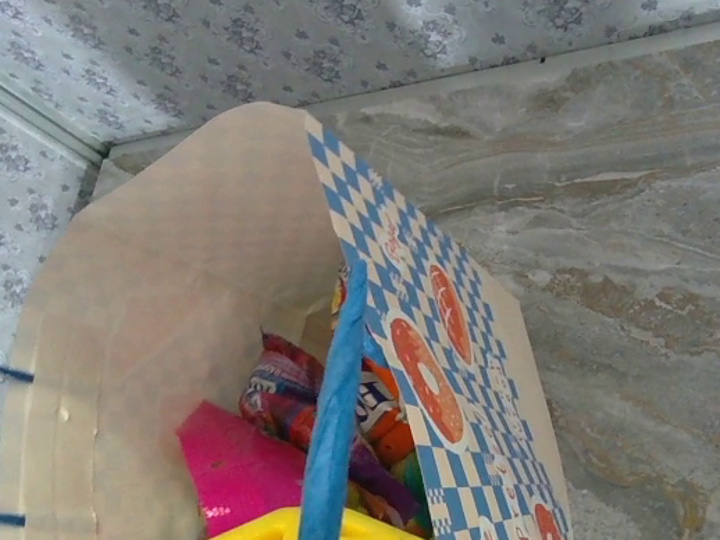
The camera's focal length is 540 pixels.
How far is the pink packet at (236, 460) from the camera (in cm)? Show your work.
Physical size ≈ 5.9 cm
Edge pixels: (191, 474), (289, 445)
Size in the image = √((289 − 191)² + (474 − 445)²) = 102 px
Depth = focal length × physical size ÷ size in the image = 540 × 5.9 ÷ 102 = 31.2 cm
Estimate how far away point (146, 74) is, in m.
0.637
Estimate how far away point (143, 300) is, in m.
0.316
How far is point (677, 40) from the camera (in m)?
0.427
